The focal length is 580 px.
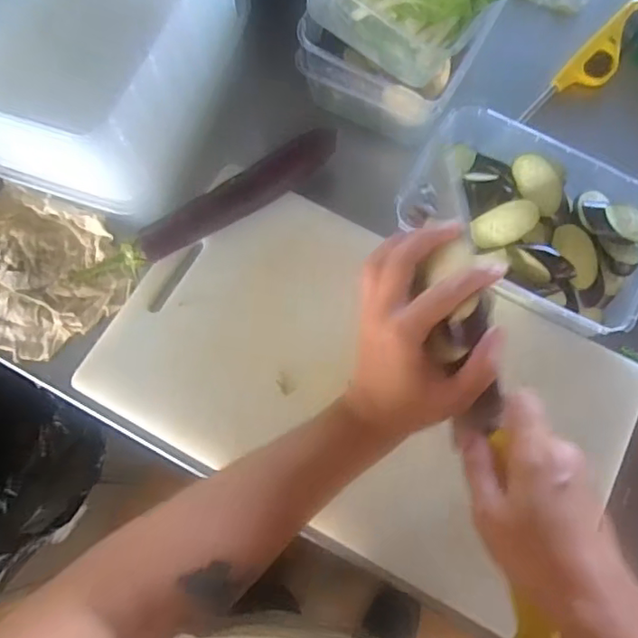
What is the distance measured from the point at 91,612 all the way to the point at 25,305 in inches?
12.33

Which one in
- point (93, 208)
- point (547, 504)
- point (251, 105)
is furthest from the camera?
point (251, 105)

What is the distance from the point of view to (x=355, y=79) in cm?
52.7

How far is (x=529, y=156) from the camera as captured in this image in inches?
20.05

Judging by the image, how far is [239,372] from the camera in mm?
492

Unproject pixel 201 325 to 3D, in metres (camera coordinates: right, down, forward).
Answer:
(-0.100, 0.005, 0.511)

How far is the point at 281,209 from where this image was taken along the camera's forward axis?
535mm

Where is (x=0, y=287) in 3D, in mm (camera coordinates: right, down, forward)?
(-281, -29, 534)

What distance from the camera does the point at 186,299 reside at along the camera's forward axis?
0.521 meters

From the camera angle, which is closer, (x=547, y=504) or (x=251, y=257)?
(x=547, y=504)

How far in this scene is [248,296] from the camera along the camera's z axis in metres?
0.516

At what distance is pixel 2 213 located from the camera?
55.2cm

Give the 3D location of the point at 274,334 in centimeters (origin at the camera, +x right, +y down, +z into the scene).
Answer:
(-3.8, 1.3, 50.4)

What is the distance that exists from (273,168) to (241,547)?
1.092 feet

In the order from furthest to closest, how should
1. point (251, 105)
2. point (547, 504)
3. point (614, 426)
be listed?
point (251, 105) → point (614, 426) → point (547, 504)

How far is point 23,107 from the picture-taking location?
50.9 centimetres

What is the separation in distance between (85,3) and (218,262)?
0.268 m

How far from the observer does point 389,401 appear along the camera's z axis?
1.202 feet

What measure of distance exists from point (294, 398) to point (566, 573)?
0.253 meters

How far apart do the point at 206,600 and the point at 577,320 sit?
343 millimetres

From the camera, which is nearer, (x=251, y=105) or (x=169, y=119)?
(x=169, y=119)

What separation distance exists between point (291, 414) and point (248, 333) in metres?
0.080

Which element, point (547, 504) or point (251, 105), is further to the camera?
point (251, 105)
